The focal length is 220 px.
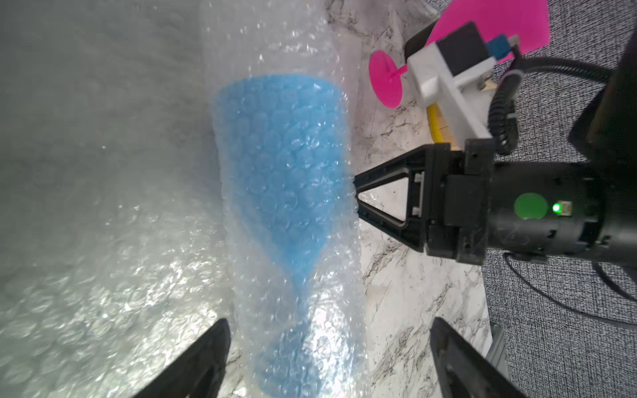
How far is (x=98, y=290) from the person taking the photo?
0.414ft

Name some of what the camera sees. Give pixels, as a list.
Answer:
- blue wine glass (279, 165)
- pink wine glass (386, 80)

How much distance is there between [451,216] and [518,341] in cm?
67.1

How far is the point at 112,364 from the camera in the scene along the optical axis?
0.420ft

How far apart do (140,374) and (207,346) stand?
106 mm

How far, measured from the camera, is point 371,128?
11.47 inches

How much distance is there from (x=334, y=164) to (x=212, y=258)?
0.112 meters

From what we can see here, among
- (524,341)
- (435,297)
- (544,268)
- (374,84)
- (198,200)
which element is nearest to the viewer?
(198,200)

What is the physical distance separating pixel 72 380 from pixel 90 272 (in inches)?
2.07

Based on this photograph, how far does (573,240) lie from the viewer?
0.392 feet

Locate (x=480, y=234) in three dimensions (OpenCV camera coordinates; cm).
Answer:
(8.2, 1.6, 11.8)

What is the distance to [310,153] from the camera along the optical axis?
0.396 feet

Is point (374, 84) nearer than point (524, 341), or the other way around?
point (374, 84)

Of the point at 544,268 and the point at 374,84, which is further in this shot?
the point at 544,268

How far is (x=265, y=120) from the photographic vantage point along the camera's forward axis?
11.4cm

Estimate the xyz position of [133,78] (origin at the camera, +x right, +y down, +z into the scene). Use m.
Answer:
(-0.123, -0.074, 0.142)

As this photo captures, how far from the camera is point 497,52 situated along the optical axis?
6.38 inches

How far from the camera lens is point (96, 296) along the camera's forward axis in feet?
0.412
